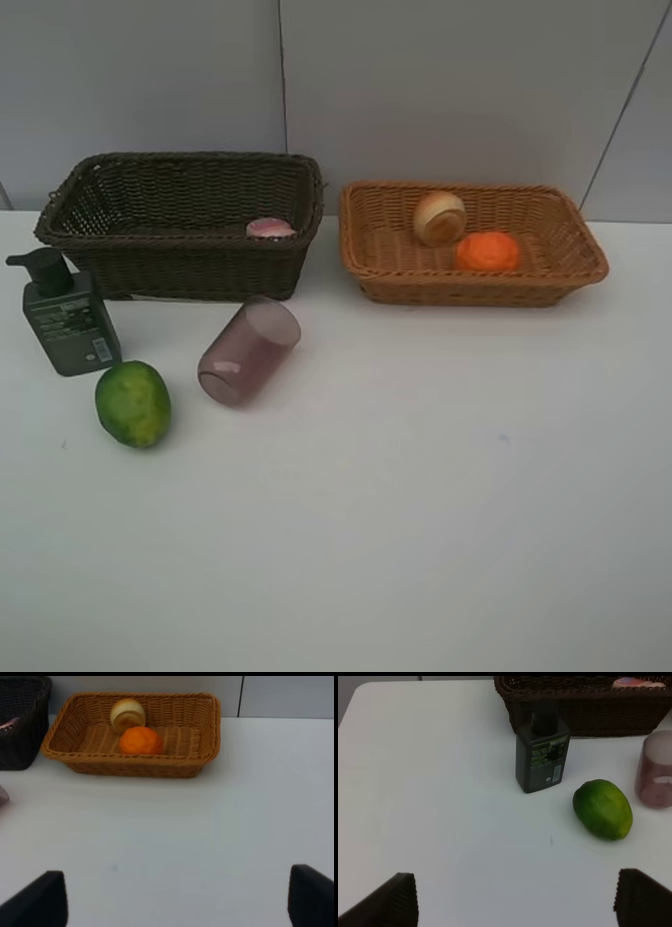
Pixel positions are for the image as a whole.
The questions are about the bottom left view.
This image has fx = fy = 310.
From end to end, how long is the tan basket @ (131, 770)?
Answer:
29.3 centimetres
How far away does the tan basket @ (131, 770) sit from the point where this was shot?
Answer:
53.9 centimetres
